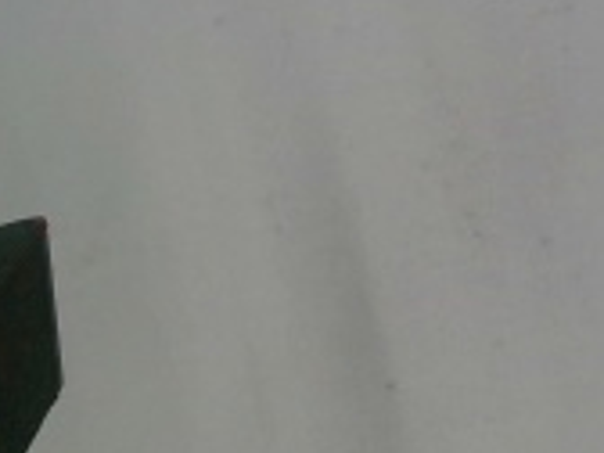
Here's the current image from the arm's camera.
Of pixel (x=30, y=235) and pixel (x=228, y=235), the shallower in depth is pixel (x=30, y=235).
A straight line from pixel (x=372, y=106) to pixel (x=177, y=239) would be 7 cm long.
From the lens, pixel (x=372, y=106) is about 24 cm away.
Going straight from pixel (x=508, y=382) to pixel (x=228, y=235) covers 10 cm.
